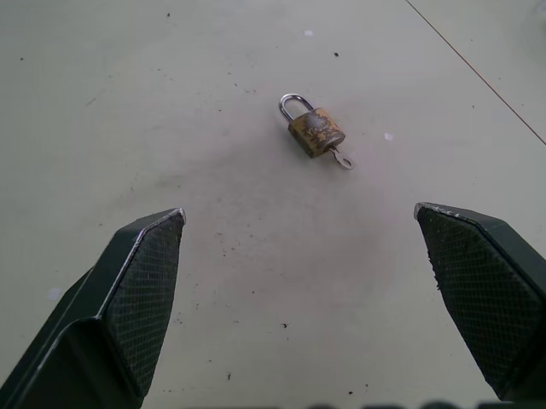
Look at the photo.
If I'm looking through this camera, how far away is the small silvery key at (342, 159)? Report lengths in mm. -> 194
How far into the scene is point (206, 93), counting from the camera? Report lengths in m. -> 0.213
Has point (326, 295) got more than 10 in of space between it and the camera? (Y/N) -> N
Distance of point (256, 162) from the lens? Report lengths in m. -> 0.194
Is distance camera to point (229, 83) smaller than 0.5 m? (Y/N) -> Y
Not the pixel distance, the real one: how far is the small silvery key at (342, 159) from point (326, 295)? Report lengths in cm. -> 7.9
